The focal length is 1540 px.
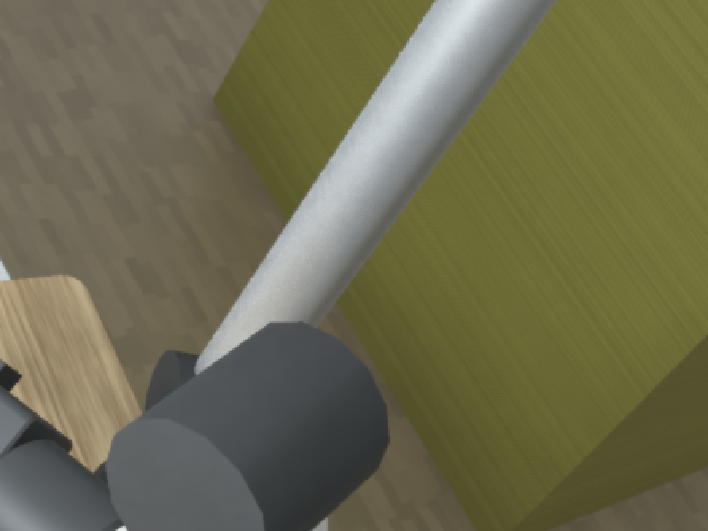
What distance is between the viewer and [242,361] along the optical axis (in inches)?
23.07

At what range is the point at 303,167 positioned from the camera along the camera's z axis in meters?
2.02

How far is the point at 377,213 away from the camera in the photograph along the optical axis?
2.245ft

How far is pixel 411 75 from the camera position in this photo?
0.64 m

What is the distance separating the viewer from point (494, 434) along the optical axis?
182.3 centimetres

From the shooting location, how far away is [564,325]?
5.612 feet

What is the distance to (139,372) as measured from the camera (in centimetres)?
180.0

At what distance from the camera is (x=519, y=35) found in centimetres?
61.2

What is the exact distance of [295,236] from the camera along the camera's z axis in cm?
71.2
